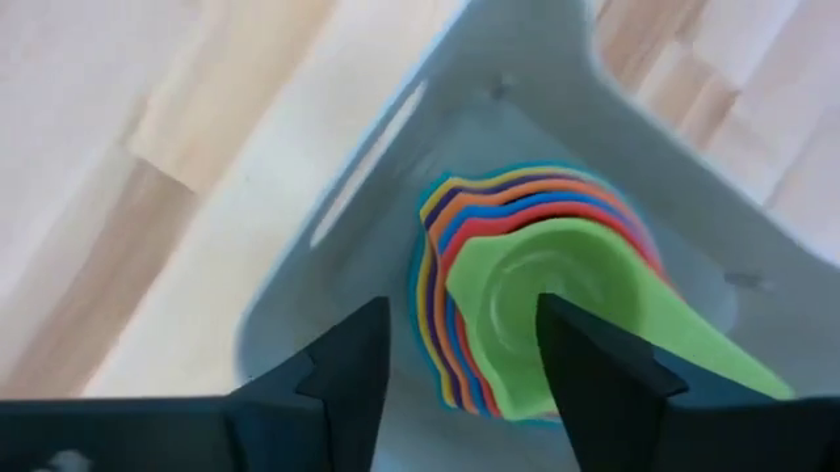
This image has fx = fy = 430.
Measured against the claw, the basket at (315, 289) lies left.
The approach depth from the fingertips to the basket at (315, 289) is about 7 cm.
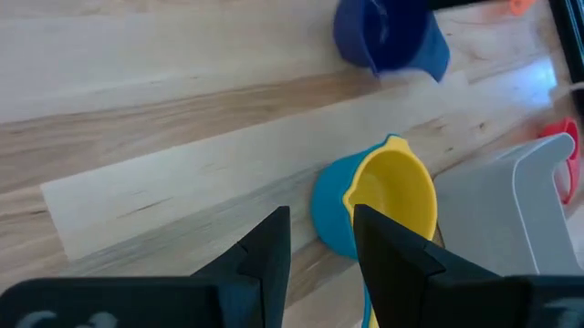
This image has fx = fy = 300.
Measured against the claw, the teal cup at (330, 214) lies right.
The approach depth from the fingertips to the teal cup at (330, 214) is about 8 cm.
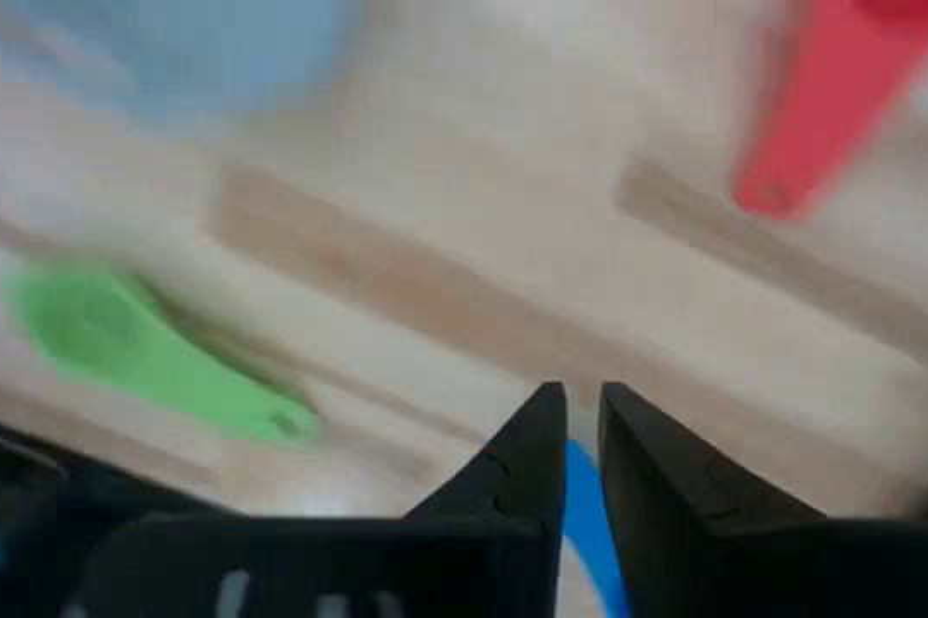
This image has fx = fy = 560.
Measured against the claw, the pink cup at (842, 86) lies right.
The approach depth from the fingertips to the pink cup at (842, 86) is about 12 cm.
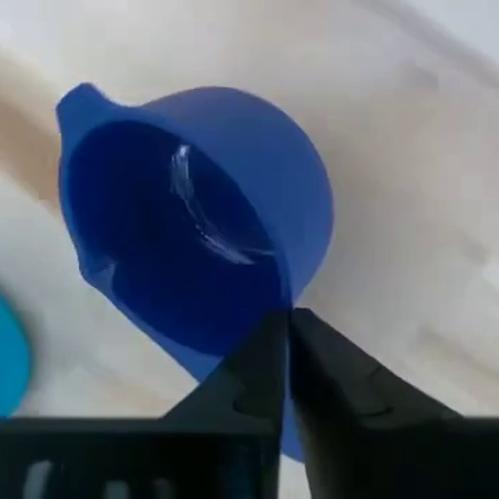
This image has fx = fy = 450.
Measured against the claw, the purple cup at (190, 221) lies left.
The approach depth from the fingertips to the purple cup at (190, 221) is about 6 cm.
